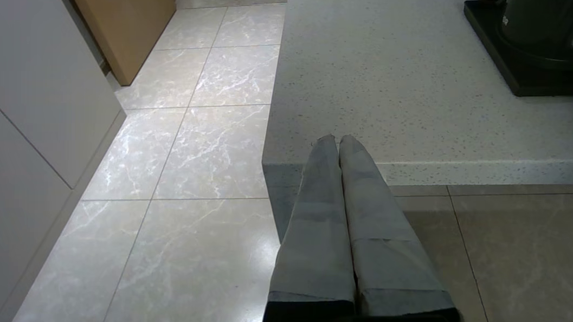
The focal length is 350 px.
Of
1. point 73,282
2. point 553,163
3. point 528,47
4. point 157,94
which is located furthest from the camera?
point 157,94

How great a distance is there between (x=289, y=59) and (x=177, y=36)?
220.1 cm

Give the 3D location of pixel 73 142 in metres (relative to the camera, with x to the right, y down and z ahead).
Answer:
(-0.854, -0.076, 1.455)

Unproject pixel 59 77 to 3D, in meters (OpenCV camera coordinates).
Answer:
(-0.870, -0.322, 1.390)

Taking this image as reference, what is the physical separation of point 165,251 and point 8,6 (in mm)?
949

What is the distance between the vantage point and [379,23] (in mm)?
586

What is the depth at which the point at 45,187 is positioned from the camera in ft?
4.280

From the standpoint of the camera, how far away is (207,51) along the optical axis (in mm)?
2290

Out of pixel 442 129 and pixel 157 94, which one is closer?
pixel 442 129

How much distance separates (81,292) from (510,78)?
53.25 inches

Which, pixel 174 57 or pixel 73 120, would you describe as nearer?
pixel 73 120

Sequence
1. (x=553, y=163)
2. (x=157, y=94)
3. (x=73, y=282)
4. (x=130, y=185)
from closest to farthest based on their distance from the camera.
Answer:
(x=553, y=163)
(x=73, y=282)
(x=130, y=185)
(x=157, y=94)

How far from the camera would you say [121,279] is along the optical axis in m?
1.216

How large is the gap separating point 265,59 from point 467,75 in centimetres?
178.9

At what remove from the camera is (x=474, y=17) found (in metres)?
0.542

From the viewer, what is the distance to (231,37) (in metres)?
2.403

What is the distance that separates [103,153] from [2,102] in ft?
1.744

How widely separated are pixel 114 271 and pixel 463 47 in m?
1.259

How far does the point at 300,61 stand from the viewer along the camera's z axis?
0.532 meters

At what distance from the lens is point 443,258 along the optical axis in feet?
3.846

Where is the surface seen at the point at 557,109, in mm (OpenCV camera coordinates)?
(331, -64, 409)

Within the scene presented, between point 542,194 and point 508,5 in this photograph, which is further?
point 542,194

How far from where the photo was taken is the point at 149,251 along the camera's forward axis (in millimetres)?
1284
